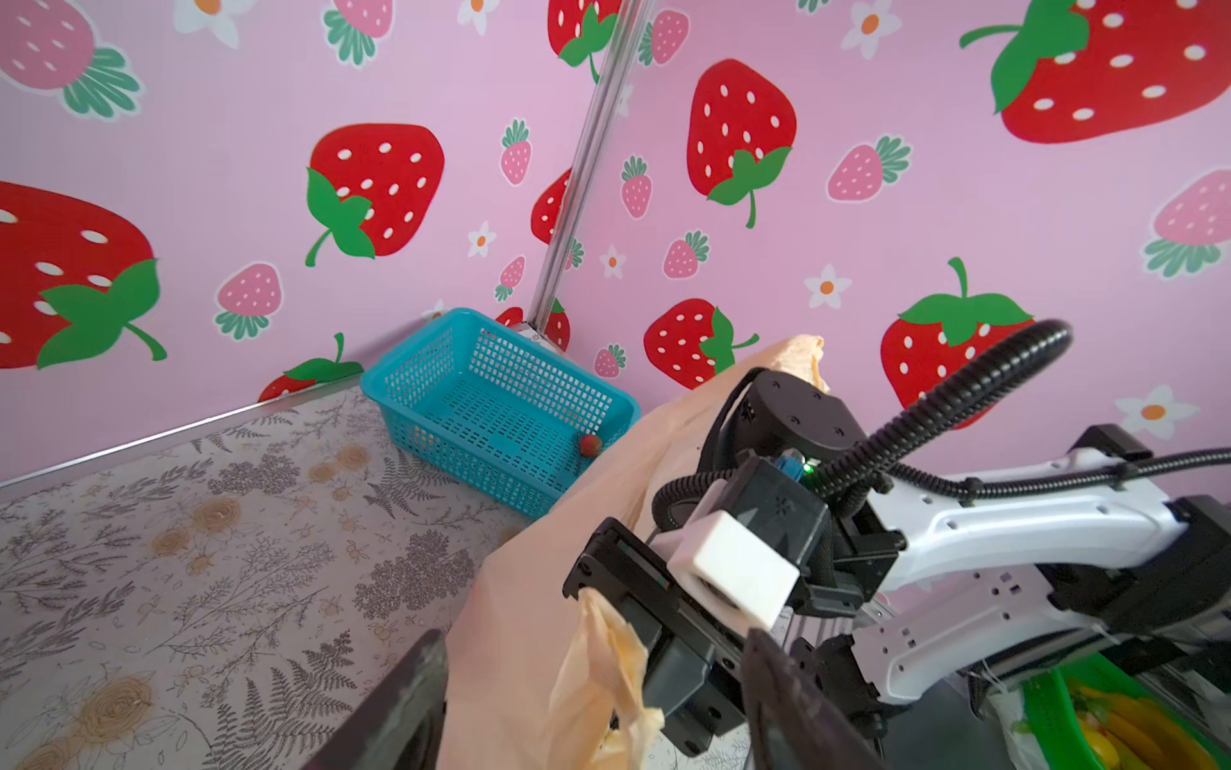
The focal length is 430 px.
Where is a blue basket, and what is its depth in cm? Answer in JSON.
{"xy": [485, 402], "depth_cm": 73.7}
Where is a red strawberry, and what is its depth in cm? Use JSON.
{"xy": [946, 330], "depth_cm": 59.1}
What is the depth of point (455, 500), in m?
0.59
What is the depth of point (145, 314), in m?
0.45
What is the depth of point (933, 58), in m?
0.52
